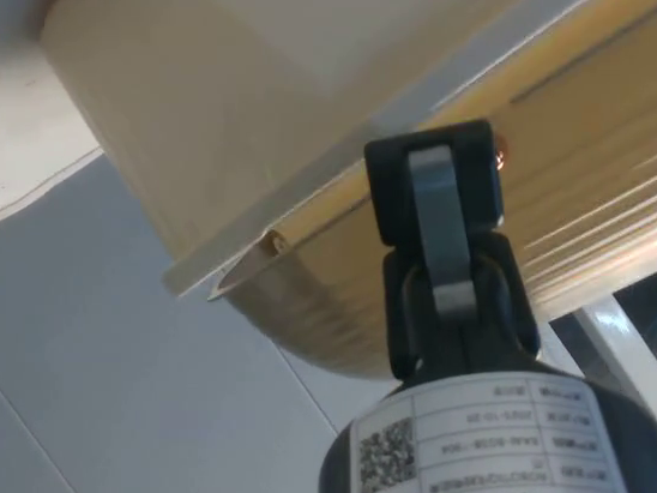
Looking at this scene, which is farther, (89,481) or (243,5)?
(89,481)

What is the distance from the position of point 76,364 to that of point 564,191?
1.122 metres

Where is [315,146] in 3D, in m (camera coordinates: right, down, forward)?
(-0.005, -0.037, 0.271)

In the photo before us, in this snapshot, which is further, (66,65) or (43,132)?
(43,132)

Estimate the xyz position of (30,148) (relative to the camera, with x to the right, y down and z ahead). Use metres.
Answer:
(-0.203, -0.067, 0.506)

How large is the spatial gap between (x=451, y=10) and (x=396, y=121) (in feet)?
0.129

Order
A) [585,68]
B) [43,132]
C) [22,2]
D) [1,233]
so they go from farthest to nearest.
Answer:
[1,233]
[43,132]
[22,2]
[585,68]

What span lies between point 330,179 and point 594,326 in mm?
1652

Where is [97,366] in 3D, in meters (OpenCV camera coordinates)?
(-0.394, 0.205, 1.247)

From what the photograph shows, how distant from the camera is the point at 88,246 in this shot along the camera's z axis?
123.6cm

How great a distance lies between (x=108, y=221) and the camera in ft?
4.062

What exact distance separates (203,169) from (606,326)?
1.651 meters

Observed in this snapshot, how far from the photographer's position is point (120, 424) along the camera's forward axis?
125.5 centimetres

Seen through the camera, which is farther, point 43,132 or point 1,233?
point 1,233

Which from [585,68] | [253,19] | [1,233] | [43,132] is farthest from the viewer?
[1,233]

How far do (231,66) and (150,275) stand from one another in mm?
1010

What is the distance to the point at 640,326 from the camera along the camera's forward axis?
2.244 metres

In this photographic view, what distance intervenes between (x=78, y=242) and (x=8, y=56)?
90.8cm

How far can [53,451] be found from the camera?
1.242 meters

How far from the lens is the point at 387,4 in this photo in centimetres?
24.9

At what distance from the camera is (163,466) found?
126.8 centimetres

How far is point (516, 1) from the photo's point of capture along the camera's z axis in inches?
8.92

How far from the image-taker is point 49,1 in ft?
1.107
